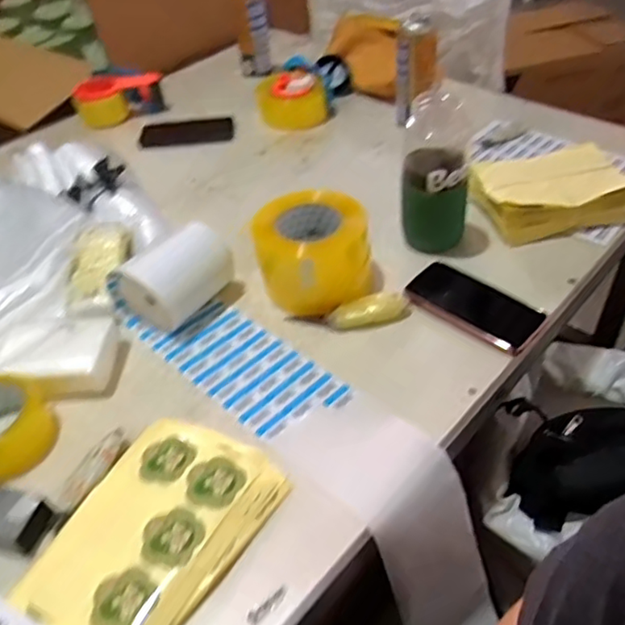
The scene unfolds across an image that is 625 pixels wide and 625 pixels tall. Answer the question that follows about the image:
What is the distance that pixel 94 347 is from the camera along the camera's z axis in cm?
65.8

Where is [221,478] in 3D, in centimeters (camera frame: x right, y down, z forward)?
(-8.3, 15.2, 53.9)

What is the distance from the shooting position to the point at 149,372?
0.679m

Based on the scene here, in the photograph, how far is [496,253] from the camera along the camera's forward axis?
0.774 meters

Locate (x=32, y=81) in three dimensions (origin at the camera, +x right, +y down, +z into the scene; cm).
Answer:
(-53.7, -44.3, 120.8)

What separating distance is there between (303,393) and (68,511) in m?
0.249

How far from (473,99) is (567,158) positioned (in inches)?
12.57

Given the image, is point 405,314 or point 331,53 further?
point 331,53

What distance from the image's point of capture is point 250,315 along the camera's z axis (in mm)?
728

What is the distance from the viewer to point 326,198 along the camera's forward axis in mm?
737

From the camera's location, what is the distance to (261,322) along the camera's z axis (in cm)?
71.8

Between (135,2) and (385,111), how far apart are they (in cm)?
67.7

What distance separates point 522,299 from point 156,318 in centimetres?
43.5

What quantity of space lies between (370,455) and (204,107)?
0.813 metres

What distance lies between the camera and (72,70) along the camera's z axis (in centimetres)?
119.4

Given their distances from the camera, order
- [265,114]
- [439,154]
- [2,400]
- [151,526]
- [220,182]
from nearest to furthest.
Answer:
1. [151,526]
2. [2,400]
3. [439,154]
4. [220,182]
5. [265,114]

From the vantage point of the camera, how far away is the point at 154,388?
0.661m

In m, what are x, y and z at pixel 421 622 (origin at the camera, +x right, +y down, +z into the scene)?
(0.120, 0.343, 0.631)

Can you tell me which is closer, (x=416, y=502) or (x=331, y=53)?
(x=416, y=502)

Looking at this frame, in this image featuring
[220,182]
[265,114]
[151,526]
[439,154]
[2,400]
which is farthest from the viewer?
[265,114]

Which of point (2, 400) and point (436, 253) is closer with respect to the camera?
point (2, 400)

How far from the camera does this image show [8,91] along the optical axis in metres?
1.228

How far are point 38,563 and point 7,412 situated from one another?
0.207 meters
